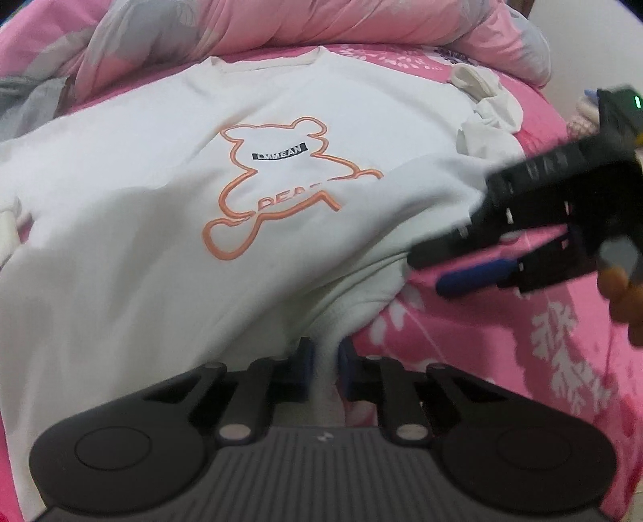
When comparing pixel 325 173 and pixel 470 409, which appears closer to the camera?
pixel 470 409

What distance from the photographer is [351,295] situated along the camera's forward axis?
0.174 m

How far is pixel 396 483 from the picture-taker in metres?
0.044

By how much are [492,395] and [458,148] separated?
30.4 cm

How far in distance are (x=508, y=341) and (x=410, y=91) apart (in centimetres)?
34.3

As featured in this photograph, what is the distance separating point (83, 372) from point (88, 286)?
0.195ft

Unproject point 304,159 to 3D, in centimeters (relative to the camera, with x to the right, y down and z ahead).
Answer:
(-1.8, -10.1, 25.0)

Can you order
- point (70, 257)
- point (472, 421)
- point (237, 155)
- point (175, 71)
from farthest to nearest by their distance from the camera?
point (175, 71) → point (237, 155) → point (70, 257) → point (472, 421)

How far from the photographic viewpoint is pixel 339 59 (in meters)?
0.367

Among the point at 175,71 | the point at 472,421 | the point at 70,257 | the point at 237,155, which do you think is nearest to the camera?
the point at 472,421

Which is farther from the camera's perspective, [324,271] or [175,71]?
[175,71]

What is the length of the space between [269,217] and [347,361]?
126 millimetres

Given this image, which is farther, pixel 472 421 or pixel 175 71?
pixel 175 71

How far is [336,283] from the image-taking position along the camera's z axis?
176 mm

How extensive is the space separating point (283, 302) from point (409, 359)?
0.273 feet

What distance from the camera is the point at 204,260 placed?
0.619ft

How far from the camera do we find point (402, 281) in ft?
0.610

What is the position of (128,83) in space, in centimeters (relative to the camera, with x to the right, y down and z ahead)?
(-30.0, -29.1, 31.0)

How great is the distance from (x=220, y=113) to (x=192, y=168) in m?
0.095

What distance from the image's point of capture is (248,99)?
0.294 meters

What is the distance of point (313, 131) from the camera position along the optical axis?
0.898 feet

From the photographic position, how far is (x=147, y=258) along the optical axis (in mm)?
181

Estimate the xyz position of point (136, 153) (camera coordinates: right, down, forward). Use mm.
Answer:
(-187, -120, 235)
